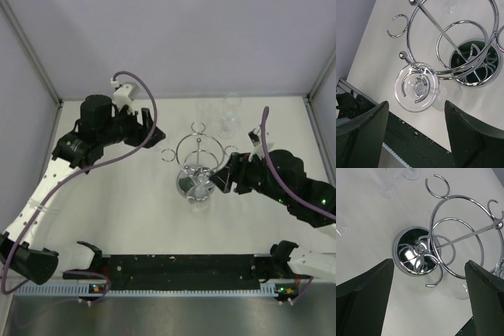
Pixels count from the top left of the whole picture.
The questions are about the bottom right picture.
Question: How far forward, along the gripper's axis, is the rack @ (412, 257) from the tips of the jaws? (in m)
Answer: Roughly 0.183 m ahead of the tips.

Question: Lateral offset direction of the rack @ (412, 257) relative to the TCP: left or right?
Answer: Left!

